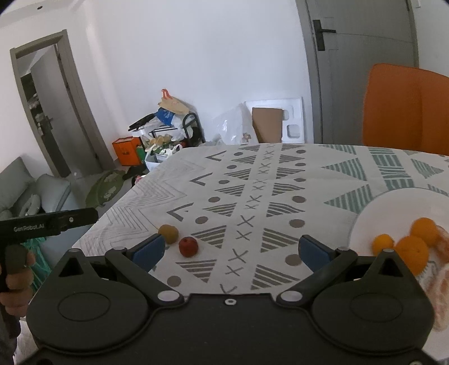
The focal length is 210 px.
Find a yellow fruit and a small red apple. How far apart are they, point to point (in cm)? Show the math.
Yellow fruit: at (382, 242), depth ≈ 16.7 cm
Small red apple: at (187, 245), depth ≈ 24.1 cm
Offset in the image plane ≈ 20.7 cm
Depth offset = 24.1 - 16.7 = 7.4 cm
Distance = sqrt(offset in the image plane^2 + depth offset^2) = sqrt(20.7^2 + 7.4^2) = 22.0 cm
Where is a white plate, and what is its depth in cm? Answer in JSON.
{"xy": [392, 213], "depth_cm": 18.7}
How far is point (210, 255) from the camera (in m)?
0.241
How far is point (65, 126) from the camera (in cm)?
211.9
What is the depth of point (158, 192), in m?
0.382
